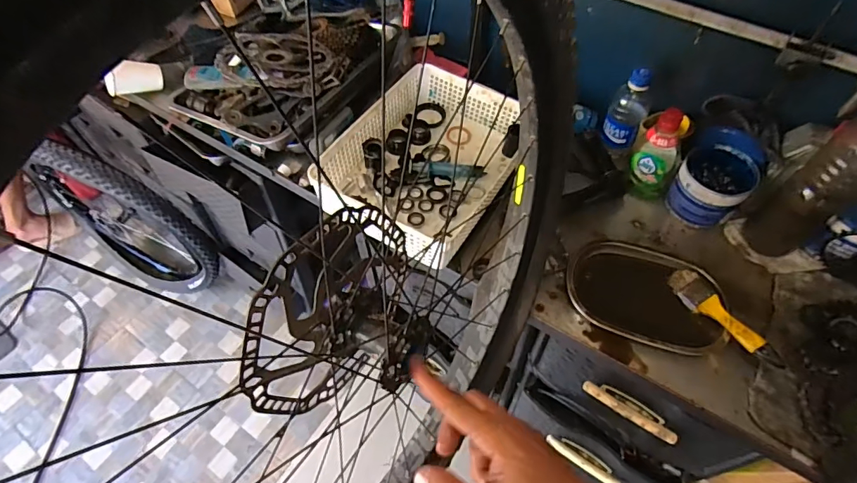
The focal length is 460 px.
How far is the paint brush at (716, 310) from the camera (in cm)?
62.8
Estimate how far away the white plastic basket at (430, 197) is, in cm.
75.5
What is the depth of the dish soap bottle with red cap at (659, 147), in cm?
74.2
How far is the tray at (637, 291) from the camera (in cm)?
66.0
